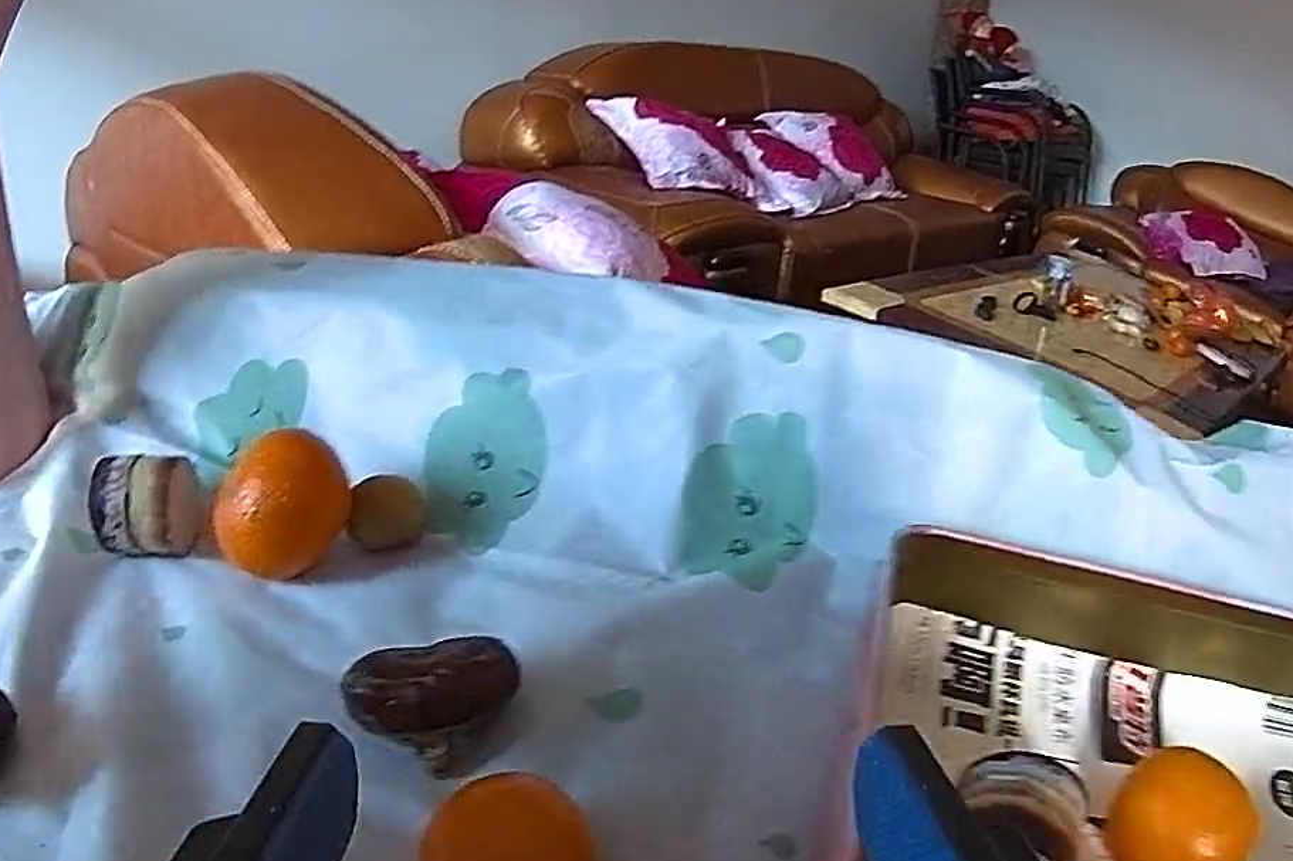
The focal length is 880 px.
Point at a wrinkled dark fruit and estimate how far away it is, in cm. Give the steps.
Pixel: (433, 685)
Edge pixels: (380, 649), (491, 723)
Apparent size = √((491 − 380)² + (723 − 649)²) = 133 px
Actual size ≈ 3.1 cm
Depth = focal length × actual size / apparent size = 880 × 3.1 / 133 = 20.5 cm
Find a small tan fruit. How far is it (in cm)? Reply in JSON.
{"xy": [386, 509], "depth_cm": 27.4}
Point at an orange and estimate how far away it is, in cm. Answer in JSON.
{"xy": [510, 858], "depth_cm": 15.4}
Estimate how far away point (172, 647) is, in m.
0.23
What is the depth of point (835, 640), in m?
0.26
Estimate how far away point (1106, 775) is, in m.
0.20
